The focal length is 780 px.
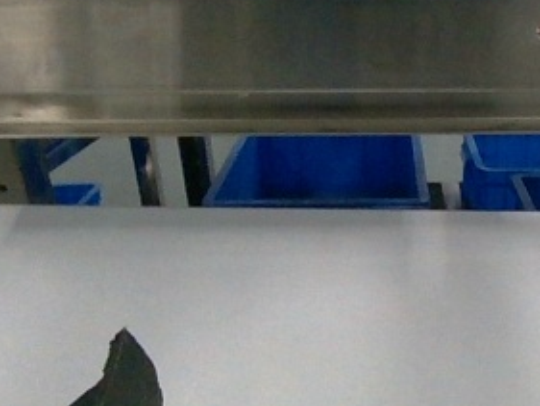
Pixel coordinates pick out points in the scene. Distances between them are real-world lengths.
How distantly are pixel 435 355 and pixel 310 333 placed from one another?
0.081m

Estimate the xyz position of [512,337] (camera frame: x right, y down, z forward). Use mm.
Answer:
(151, 85, 469)

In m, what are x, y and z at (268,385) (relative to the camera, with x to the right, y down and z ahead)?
(0.000, 0.106, 0.458)

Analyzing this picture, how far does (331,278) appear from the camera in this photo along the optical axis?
54.2 centimetres

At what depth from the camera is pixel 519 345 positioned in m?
0.463

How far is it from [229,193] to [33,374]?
845 millimetres

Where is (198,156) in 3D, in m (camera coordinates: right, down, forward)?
(-0.123, -0.084, 1.474)

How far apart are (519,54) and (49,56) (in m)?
0.314

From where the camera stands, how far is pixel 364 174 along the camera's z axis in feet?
5.301

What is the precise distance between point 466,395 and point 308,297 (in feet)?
0.445

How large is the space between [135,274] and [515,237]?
277 mm

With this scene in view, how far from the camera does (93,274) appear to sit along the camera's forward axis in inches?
22.81

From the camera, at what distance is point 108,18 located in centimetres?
53.4

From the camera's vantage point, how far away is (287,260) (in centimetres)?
56.7

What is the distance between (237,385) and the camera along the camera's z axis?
462mm

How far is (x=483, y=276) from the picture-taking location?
0.526 meters

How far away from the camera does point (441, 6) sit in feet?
1.621

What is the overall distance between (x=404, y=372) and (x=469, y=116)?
0.189 m
